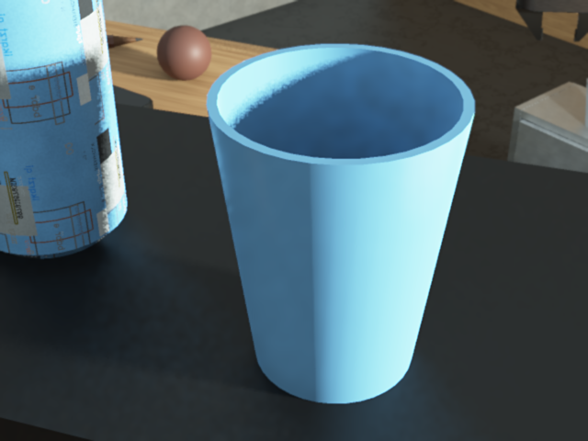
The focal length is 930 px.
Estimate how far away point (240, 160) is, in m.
0.246
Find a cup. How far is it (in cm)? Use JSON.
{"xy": [337, 219], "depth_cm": 24.4}
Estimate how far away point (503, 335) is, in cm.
32.1
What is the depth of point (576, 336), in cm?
32.0
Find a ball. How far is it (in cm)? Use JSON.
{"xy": [184, 52], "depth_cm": 65.8}
